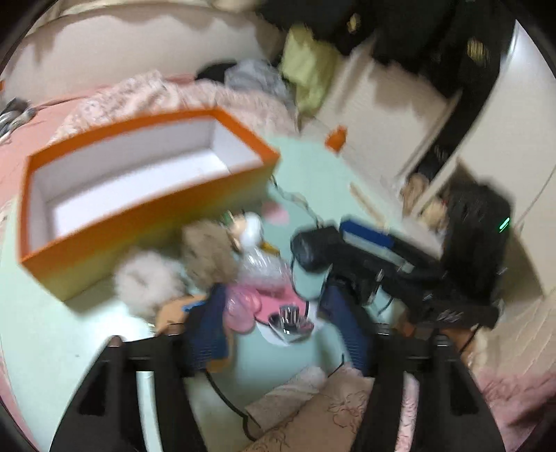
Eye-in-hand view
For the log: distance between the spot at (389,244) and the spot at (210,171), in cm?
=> 23.0 centimetres
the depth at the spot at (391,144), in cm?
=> 75.1 centimetres
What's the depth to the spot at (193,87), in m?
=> 0.832 metres
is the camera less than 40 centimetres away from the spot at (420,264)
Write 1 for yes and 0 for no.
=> 1
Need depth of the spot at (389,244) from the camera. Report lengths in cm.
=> 20.4 centimetres
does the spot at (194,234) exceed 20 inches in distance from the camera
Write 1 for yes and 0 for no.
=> 0
